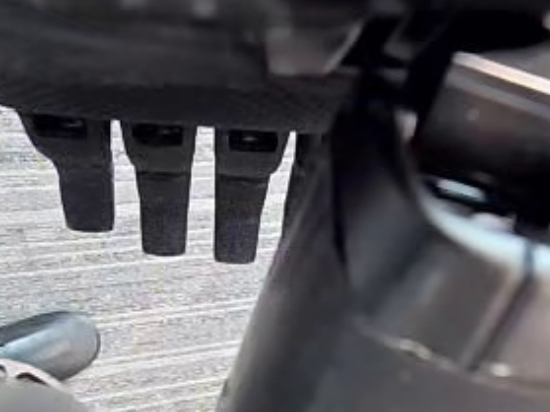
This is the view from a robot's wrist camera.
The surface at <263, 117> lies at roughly 93 mm from the camera.
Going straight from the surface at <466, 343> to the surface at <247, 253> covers 129 mm.
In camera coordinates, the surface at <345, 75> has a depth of 67 mm.
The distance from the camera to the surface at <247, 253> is 178 mm.
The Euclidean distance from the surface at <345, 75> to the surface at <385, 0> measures 16 mm.
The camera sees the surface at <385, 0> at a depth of 52 mm.
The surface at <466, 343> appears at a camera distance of 51 mm.
